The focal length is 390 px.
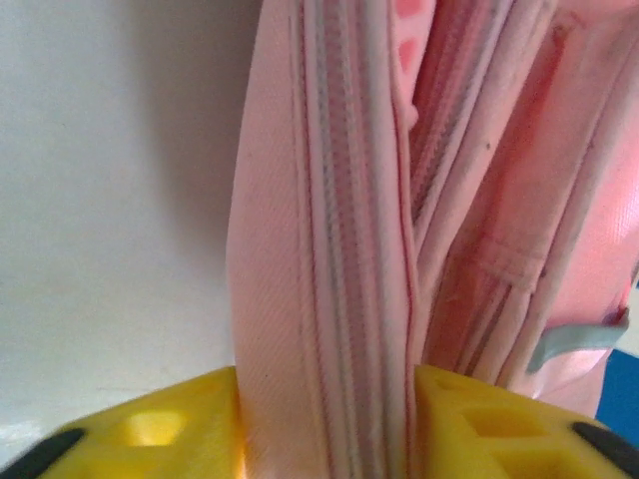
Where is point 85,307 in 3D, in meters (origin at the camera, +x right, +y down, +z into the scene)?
(-0.054, 0.016, 0.090)

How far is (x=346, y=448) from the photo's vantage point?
73 millimetres

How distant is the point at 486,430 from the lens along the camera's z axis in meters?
0.071

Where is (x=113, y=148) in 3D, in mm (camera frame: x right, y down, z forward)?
(-45, -20, 84)

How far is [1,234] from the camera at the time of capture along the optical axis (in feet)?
0.243

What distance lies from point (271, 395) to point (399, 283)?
0.033 m

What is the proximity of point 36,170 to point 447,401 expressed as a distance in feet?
0.292

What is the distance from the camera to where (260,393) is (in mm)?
76

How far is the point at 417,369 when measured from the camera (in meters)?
0.084

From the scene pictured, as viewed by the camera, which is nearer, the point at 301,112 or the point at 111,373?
the point at 301,112

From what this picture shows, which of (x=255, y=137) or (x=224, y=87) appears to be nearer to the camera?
(x=255, y=137)

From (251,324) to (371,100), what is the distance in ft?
0.149

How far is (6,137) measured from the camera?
0.070m

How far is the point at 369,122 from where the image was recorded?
0.209ft

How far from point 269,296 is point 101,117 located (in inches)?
2.03

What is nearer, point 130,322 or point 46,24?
point 46,24

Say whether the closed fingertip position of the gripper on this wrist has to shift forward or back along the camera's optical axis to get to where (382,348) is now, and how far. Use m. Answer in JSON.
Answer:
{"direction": "back", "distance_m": 0.024}

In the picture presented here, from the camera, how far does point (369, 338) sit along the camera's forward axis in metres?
0.069

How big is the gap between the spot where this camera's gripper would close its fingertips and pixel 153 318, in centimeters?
5.0

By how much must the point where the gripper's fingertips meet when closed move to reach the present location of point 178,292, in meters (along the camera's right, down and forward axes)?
(-0.041, -0.020, 0.015)

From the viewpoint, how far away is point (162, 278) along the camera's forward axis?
103 mm

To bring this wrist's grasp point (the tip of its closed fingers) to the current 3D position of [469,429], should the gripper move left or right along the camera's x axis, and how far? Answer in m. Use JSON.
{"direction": "right", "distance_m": 0.023}

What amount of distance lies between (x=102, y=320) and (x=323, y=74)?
0.077m

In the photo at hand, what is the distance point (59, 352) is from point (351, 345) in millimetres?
69

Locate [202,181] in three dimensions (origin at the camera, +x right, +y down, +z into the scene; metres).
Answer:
(-0.031, -0.015, 0.103)
